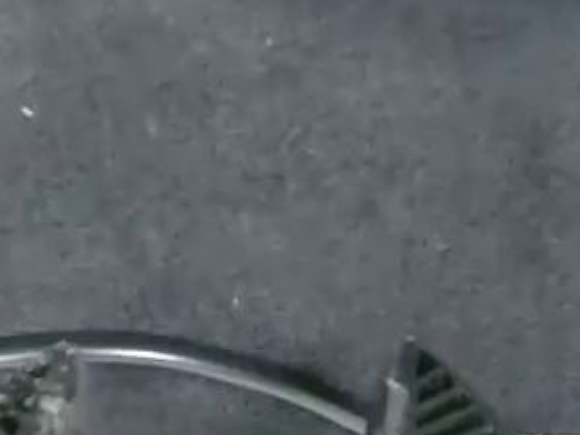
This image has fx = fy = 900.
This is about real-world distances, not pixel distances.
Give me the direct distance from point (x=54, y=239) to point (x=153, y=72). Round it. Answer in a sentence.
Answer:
The segment joining point (x=54, y=239) and point (x=153, y=72) has a length of 3 cm.
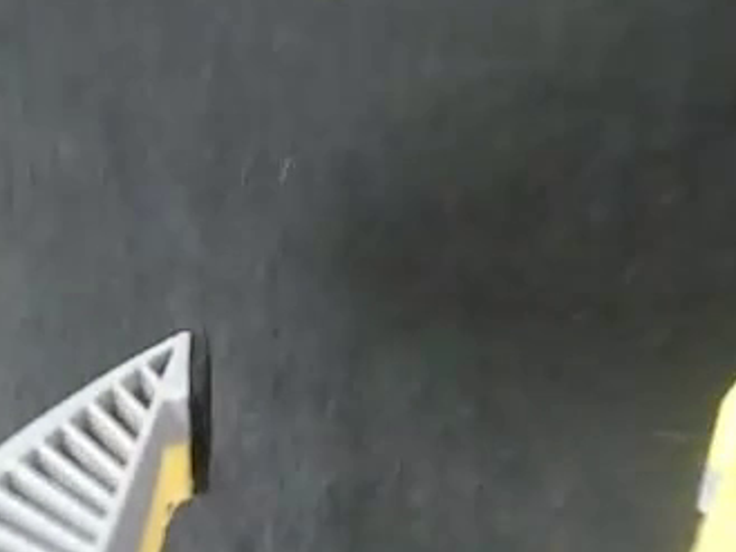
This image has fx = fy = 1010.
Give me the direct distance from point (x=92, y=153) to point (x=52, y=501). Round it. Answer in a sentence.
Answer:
The segment joining point (x=92, y=153) and point (x=52, y=501) has a length of 7 cm.
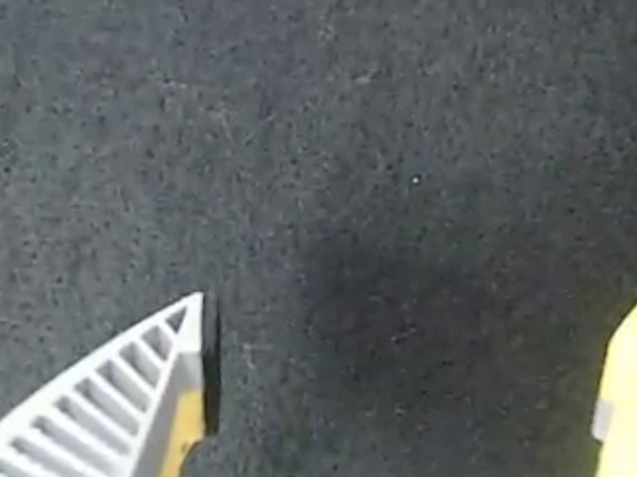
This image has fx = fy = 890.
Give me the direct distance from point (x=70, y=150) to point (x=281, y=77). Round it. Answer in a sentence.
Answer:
The segment joining point (x=70, y=150) and point (x=281, y=77) has a length of 4 cm.
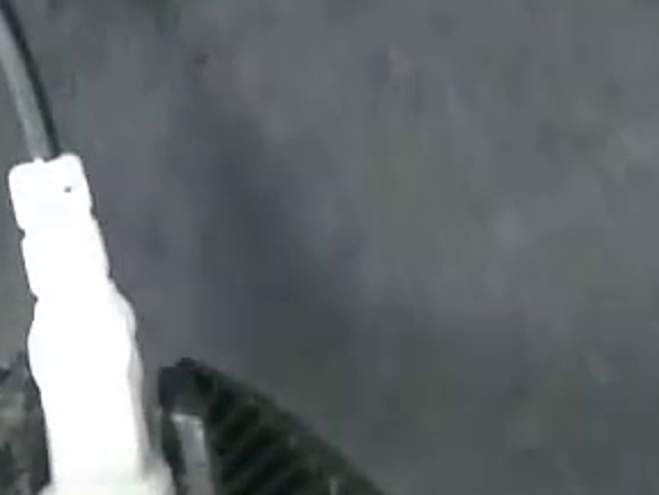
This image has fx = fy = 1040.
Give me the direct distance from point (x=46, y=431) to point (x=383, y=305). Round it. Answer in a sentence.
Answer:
The segment joining point (x=46, y=431) and point (x=383, y=305) has a length of 5 cm.
